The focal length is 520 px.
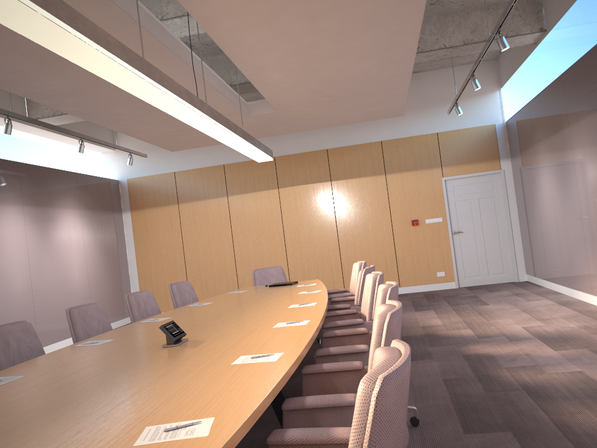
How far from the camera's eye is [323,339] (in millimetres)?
3751

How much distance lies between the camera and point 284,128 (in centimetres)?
827

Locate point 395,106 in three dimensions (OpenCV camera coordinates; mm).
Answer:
(1444, -1747, 7689)

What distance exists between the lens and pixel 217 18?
4.02 metres

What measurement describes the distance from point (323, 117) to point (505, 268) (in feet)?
15.8

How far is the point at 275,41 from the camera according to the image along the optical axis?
4631 mm

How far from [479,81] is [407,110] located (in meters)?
1.46

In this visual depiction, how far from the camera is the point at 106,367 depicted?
284 cm

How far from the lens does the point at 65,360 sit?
3205mm

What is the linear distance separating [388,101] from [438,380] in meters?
4.26

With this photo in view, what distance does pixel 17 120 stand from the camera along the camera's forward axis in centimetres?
817

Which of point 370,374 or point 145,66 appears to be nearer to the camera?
point 370,374

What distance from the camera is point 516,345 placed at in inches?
204

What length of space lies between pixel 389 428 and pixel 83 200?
30.9 ft

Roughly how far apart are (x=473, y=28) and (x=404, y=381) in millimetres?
7065

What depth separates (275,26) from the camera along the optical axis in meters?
4.30

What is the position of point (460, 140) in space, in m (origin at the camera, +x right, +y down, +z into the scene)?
(3.14, -1.62, 9.99)

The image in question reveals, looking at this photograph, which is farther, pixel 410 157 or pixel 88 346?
pixel 410 157

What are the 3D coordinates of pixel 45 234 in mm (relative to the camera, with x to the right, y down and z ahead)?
(-4147, 167, 8484)

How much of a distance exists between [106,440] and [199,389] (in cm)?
52

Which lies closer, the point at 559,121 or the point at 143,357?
the point at 143,357

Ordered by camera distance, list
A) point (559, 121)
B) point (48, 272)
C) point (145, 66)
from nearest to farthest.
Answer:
1. point (145, 66)
2. point (559, 121)
3. point (48, 272)

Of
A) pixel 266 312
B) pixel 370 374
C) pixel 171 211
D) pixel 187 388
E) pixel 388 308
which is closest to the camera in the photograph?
pixel 370 374
